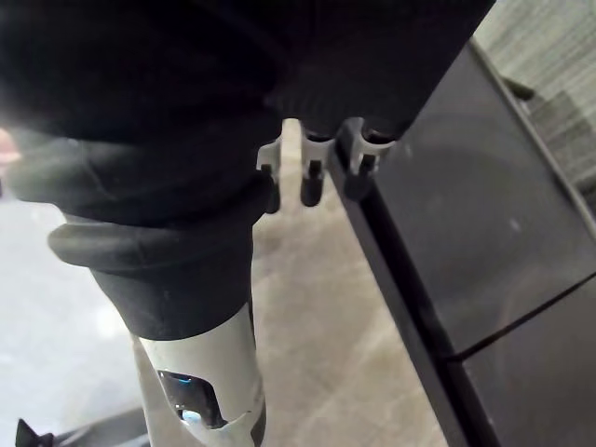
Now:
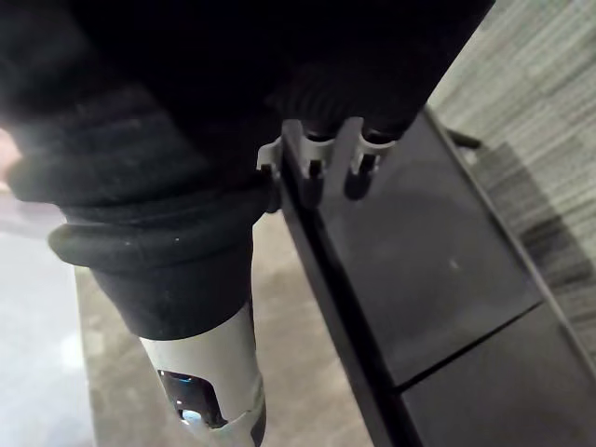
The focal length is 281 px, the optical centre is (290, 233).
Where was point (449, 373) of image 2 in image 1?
[511, 341]
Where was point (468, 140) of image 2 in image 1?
[522, 89]
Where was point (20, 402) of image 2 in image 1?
[62, 367]
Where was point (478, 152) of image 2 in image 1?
[530, 103]
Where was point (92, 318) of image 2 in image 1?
hidden
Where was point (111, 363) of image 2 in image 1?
hidden
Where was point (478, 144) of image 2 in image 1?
[531, 94]
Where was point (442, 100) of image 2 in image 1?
[491, 44]
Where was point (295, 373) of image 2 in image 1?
[349, 337]
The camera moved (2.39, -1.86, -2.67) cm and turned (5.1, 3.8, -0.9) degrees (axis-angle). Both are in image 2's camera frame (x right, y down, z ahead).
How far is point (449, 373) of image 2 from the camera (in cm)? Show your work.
Same point in image 1: (511, 341)
Lens distortion: small
Without the rotation = (511, 341) rotated by (-5.1, -3.8, 0.9) degrees = (488, 368)
Disparity in x = 488 - 449 = 39 px
Pixels from centre = 488 - 290 = 198 px
Depth = (focal length * move right - pixels from centre * move ahead) / disparity = (281 * 2.39 - 198 * (-2.67)) / 39 = (671.59 - (-528.66)) / 39 = 1200.25 / 39 = 30.8 cm
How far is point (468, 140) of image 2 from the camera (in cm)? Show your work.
Same point in image 1: (522, 89)
Lens distortion: small
Without the rotation = (522, 89) rotated by (-5.1, -3.8, 0.9) degrees = (486, 129)
Disparity in x = 486 - 468 = 18 px
Pixels from centre = 486 - 290 = 196 px
Depth = (focal length * move right - pixels from centre * move ahead) / disparity = (281 * 2.39 - 196 * (-2.67)) / 18 = (671.59 - (-523.32)) / 18 = 1194.91 / 18 = 66.4 cm
